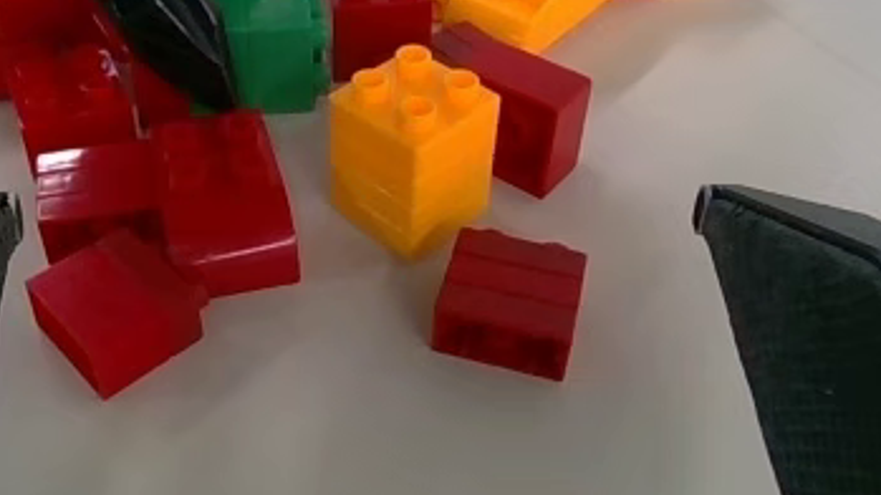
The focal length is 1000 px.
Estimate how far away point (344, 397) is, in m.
0.220
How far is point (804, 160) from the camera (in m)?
0.279
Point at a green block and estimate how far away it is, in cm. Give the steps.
Pixel: (273, 41)
Opposite edges: (228, 52), (325, 24)
Size in the image = sqrt((325 - 228)^2 + (52 - 24)^2) = 101 px
True size: about 2.9 cm
Distance = focal length * true size / size in the image = 1000 * 2.9 / 101 = 28.7 cm
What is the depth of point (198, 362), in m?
0.229
